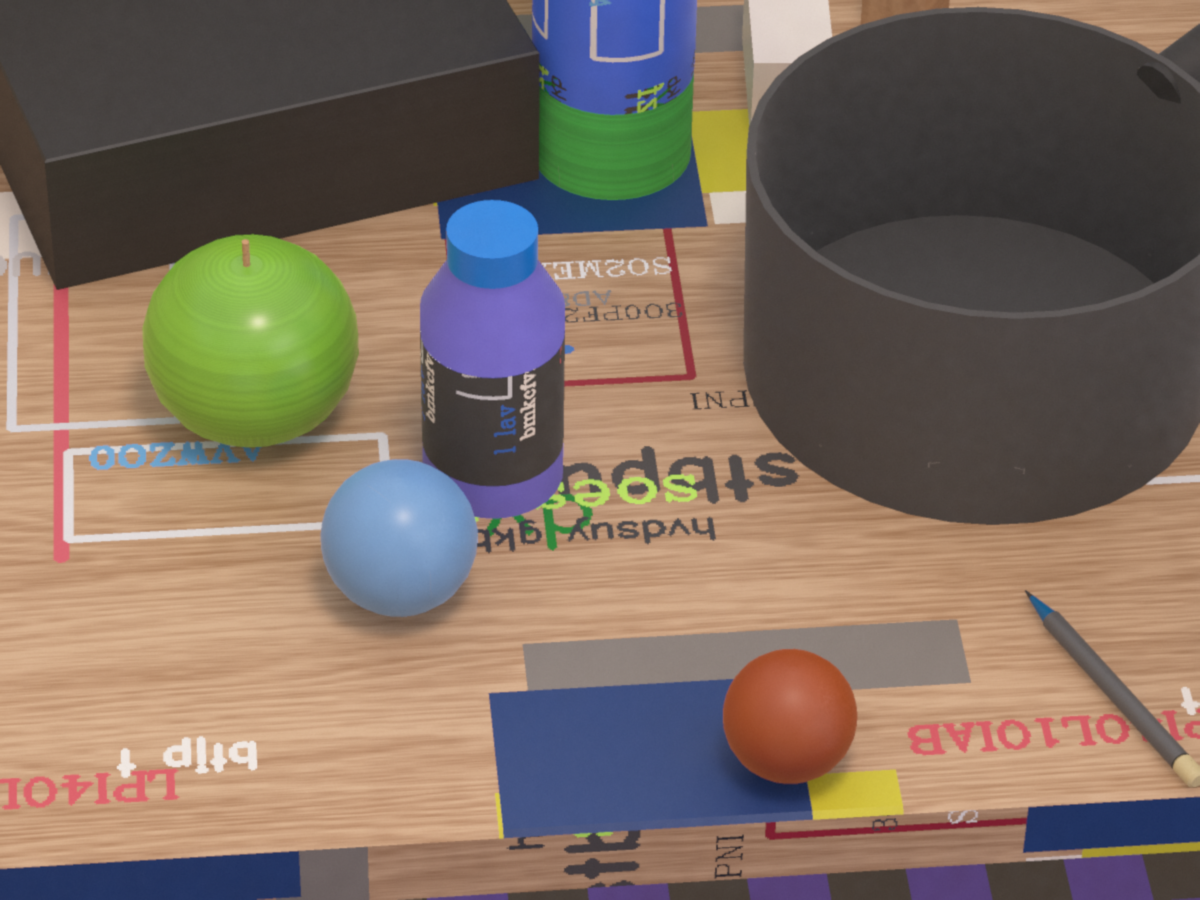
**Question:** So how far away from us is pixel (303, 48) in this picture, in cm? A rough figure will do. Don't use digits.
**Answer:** one hundred fifty-four centimetres

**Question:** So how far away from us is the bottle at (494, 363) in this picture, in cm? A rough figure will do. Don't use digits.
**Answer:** one hundred thirty-nine centimetres

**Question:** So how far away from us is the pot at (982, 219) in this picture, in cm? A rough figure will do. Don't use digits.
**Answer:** one hundred fifty-six centimetres

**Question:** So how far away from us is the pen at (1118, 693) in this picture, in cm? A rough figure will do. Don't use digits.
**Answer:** one hundred thirty-eight centimetres

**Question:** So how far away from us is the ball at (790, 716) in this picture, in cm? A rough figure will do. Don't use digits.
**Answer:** one hundred thirty-two centimetres

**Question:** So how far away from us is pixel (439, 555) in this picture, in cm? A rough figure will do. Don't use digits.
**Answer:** one hundred thirty-seven centimetres

